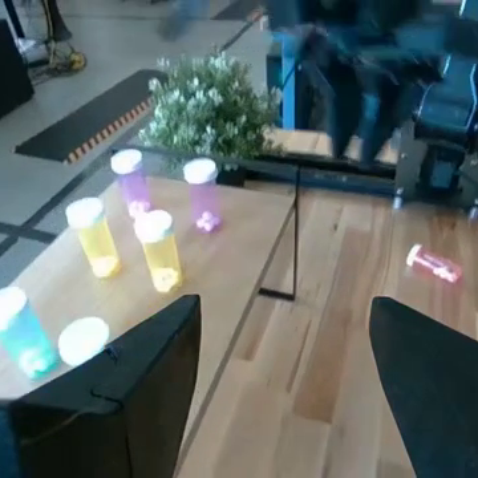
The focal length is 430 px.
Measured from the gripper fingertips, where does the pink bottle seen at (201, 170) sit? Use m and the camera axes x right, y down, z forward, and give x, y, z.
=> [-0.054, -0.078, 0.244]
